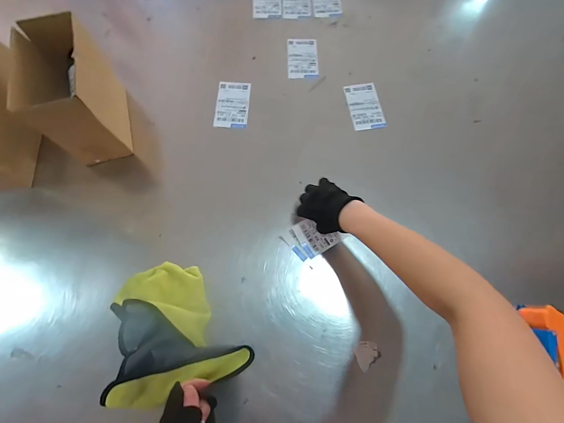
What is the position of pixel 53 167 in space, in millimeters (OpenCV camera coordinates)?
(-528, -101, 644)

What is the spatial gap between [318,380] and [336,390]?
0.117 feet

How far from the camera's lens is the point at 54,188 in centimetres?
64.0

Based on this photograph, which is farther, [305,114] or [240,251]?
[305,114]

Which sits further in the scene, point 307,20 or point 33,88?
point 307,20

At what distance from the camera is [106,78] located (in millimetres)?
558

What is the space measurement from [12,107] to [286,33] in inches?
24.54

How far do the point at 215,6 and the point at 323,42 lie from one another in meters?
0.323

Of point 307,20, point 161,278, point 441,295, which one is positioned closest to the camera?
point 441,295

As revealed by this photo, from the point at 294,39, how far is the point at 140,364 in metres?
0.807

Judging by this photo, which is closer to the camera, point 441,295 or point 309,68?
point 441,295

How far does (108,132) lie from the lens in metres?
0.563

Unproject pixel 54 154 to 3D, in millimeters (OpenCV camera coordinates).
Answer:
(-531, -133, 650)

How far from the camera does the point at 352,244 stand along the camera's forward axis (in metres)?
0.578

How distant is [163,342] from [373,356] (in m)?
0.367

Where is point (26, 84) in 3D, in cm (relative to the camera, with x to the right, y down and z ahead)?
(-43.2, -21.4, 47.0)

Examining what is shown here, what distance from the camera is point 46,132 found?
0.510 meters

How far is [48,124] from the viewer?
19.68 inches

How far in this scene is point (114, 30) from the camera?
744 millimetres

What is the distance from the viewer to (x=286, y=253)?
0.558 m

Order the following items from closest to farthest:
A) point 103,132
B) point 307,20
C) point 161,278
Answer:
point 161,278 → point 103,132 → point 307,20

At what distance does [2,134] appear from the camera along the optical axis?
54.6 cm

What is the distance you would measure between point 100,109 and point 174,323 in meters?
0.426
